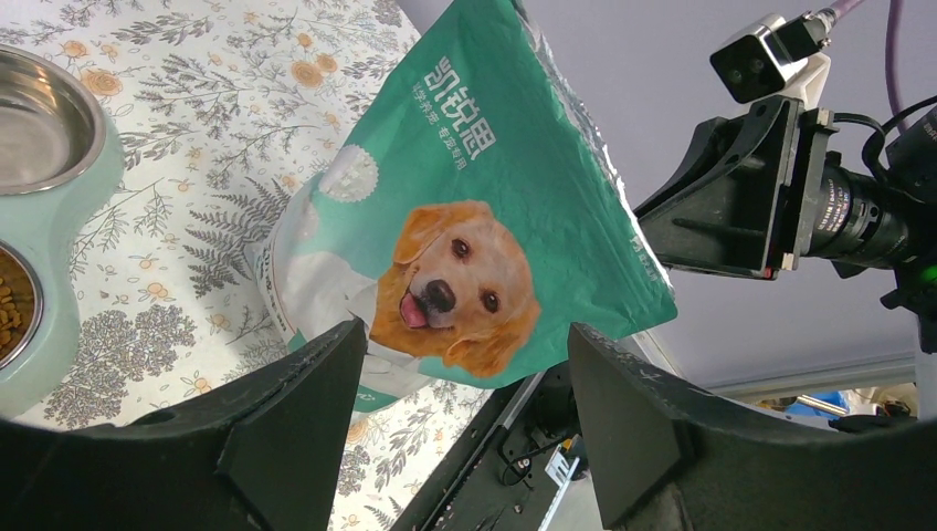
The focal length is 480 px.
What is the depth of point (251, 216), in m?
0.504
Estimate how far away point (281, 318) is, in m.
0.381
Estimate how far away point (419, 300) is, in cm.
31.3
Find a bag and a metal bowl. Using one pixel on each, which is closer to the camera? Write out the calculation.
Bag: at (460, 238), depth ≈ 29.4 cm
Metal bowl: at (53, 126), depth ≈ 39.9 cm
Compare the depths: 29.4 < 39.9
Closer: bag
